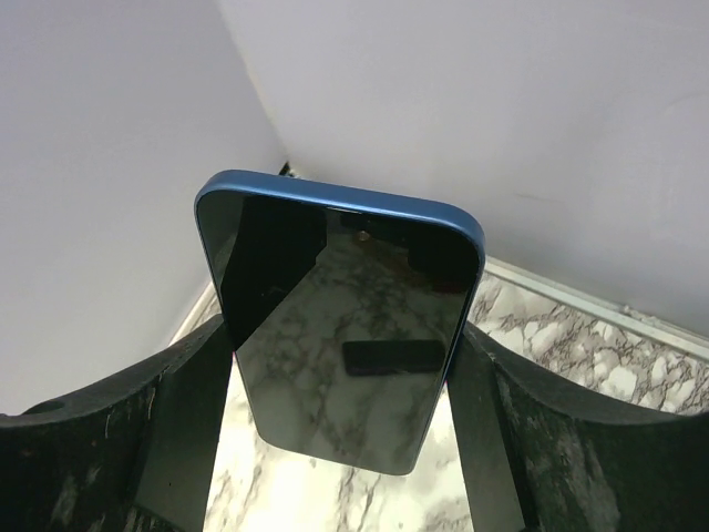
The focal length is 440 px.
Range to the point at <10, 258>?
[A] 494 millimeters [B] 264 millimeters
[B] 264 millimeters
Is the gap between the camera and the point at <646, 396> smaller than 800 millimeters?
[A] Yes [B] No
[A] Yes
Is it the case that the point at <106, 497> is closer to the camera than the point at <319, 365>?
[A] No [B] Yes
[B] Yes
How far is the point at <350, 470> from the point at <319, 365>?
[A] 715 millimeters [B] 254 millimeters [C] 1199 millimeters [D] 426 millimeters
[B] 254 millimeters
600 millimeters — is the point at <350, 470> closer than that to the camera?
[A] No [B] Yes
[B] Yes
What is the true 3D distance from the point at <646, 396> to the point at <10, 258>?
[A] 471 millimeters [B] 1028 millimeters
[A] 471 millimeters
What distance is the point at <316, 483> from the camera at?
[A] 162 millimeters [B] 74 millimeters [C] 357 millimeters
[C] 357 millimeters
What distance is the point at <491, 218> from the camera at?
[A] 633 millimeters [B] 251 millimeters [C] 1006 millimeters [D] 398 millimeters
[D] 398 millimeters
